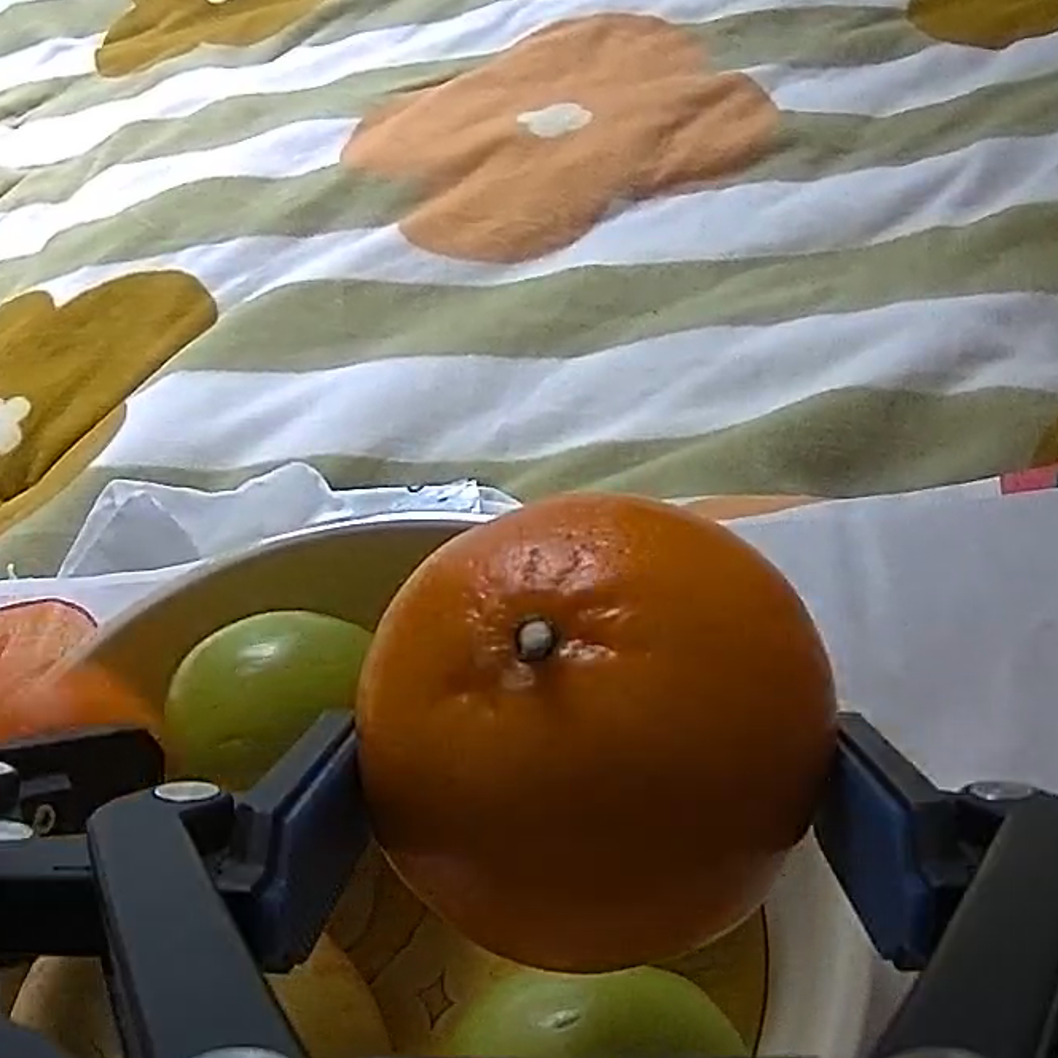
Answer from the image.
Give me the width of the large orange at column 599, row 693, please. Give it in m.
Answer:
0.05 m
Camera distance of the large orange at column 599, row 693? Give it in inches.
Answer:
4 in
